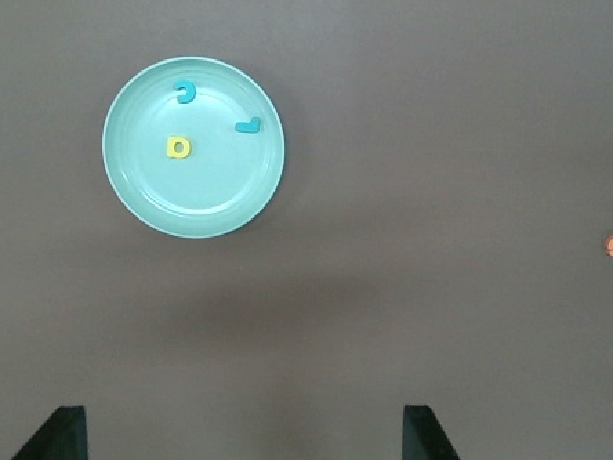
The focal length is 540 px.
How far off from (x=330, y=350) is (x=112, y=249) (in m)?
0.292

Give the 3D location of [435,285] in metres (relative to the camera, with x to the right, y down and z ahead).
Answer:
(0.158, 0.068, 0.667)

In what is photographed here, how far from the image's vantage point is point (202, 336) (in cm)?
65.4

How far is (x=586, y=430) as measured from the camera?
73.9 cm

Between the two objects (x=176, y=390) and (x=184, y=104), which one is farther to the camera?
(x=176, y=390)

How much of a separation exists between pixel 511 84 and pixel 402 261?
9.43 inches

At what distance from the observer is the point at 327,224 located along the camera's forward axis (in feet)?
2.085

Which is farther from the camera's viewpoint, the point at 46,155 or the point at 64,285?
the point at 64,285

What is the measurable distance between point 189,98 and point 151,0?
111mm

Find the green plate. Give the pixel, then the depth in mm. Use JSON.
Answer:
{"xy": [214, 200], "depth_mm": 607}

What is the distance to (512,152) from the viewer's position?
0.637 metres

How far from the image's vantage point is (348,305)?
2.173 ft

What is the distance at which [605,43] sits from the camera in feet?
2.024

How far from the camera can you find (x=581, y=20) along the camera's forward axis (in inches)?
23.93

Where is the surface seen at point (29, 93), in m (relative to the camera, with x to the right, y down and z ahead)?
(-0.304, -0.150, 0.566)

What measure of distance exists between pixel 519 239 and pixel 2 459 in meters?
0.706

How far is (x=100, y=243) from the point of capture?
0.614 m

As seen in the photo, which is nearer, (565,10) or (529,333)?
(565,10)
